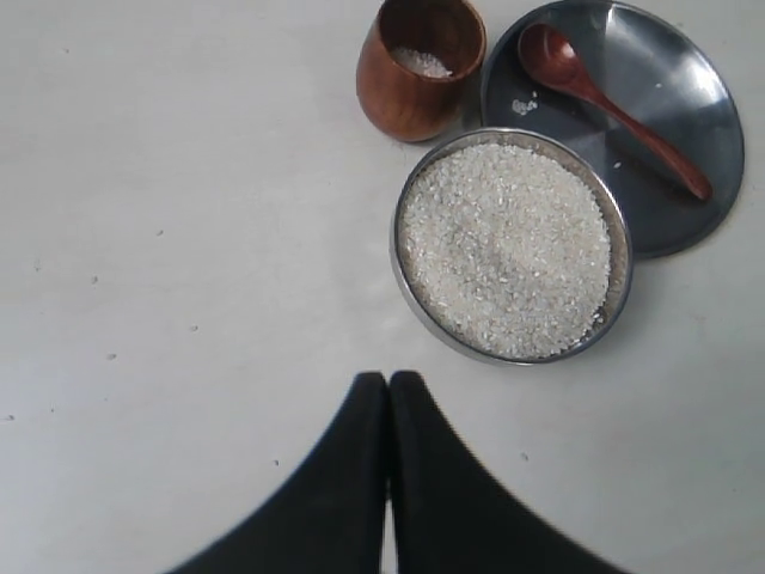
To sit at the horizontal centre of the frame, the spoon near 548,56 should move left.
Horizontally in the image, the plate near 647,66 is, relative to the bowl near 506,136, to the right.
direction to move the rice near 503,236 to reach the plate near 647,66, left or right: right
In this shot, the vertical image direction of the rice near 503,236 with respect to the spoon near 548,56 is down.
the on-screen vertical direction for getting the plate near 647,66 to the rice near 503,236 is down
